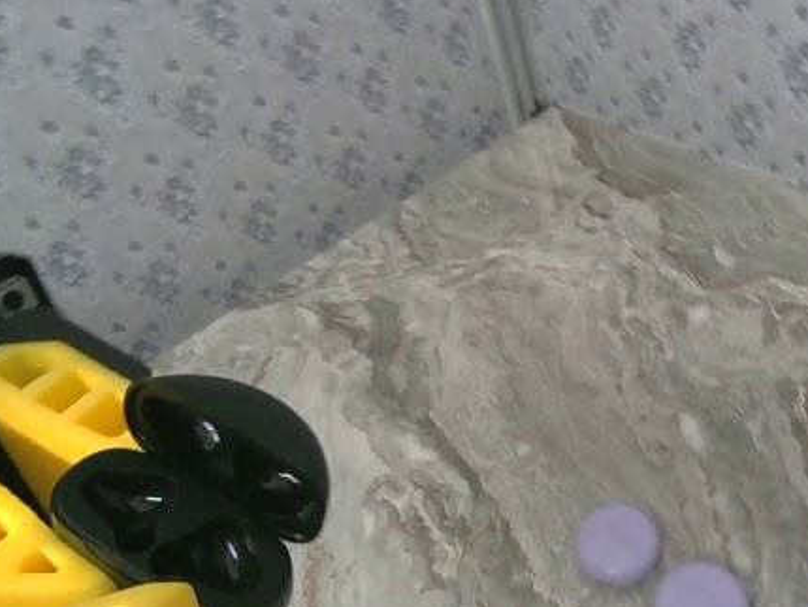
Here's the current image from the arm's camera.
If the lilac disc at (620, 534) were packed so it is in the same image column as the lid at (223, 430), would that mean pushing it left? Answer: Yes
Viewed from the camera, which direction does the lid move if it trades places with the lilac disc: left or right? Answer: Right
Moving straight from the camera at a steady speed, which of the lid or the lilac disc would be reached later? Answer: The lilac disc
Pulling a blind down over this picture from the top, which disappears first: the lilac disc or the lid? Answer: The lid
For the lid and the lilac disc to be equally far from the camera by moving only the lid, should the lid go toward the camera or away from the camera? Answer: Away from the camera
If a banner gradually covered the image from the top down, which of the lilac disc or the lid would be hidden first? Answer: The lid
